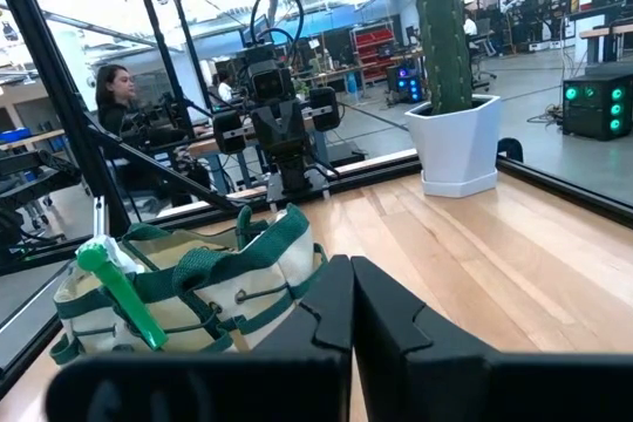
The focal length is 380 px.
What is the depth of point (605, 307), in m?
0.323
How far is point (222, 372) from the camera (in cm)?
3.3
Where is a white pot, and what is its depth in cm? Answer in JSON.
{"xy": [455, 138], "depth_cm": 56.6}
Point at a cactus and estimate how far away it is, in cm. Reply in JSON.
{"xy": [448, 99], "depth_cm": 58.2}
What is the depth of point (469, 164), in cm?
58.3
